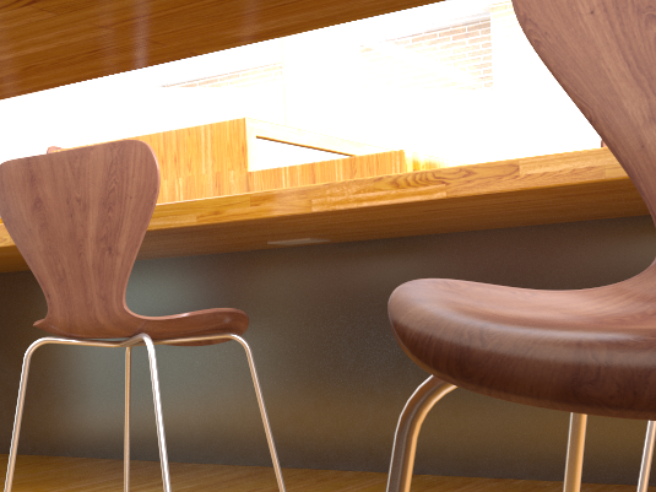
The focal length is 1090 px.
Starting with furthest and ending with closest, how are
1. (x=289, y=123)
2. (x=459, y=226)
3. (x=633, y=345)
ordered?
(x=289, y=123) → (x=459, y=226) → (x=633, y=345)

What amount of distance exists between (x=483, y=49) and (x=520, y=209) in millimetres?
5770

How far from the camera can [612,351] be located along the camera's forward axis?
51 centimetres

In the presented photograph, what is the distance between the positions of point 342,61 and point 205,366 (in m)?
3.26

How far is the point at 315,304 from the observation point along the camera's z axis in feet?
8.85

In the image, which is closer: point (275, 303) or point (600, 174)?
point (600, 174)

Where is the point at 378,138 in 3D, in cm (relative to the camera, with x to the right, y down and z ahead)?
(34, -74, 771)

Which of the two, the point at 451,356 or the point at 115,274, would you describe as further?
the point at 115,274

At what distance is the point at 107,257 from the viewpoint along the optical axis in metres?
1.86

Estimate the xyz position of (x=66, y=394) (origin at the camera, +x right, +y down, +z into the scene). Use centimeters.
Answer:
(-76, 43, 311)

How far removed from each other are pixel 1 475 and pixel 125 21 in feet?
7.74

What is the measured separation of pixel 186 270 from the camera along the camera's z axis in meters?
2.90

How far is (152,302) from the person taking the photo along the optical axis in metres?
2.96

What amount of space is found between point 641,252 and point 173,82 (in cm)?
699

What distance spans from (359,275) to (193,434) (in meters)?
0.66

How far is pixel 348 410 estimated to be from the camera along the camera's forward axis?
2.64 metres

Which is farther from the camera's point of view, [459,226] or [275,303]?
[275,303]

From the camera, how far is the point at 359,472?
2.60 m

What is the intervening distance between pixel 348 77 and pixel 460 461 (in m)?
3.63

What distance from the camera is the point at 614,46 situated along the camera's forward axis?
0.83 metres

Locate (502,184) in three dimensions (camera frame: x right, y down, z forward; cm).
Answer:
(26, -9, 171)

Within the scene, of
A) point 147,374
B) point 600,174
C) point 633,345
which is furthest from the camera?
point 147,374

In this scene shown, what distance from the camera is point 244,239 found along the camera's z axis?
94.9 inches
